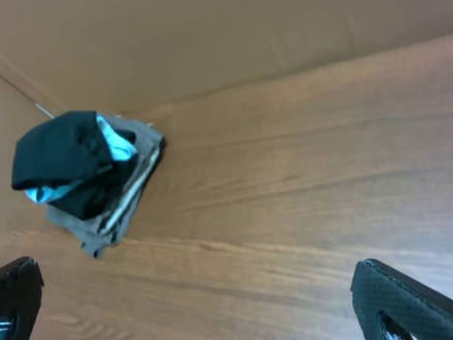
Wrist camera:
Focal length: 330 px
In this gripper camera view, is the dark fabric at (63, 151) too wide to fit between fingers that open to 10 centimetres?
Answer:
Yes.
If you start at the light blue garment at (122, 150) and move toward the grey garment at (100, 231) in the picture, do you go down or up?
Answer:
down
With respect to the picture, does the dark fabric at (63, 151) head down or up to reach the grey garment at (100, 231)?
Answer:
down
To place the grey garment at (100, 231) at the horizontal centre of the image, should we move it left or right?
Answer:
right
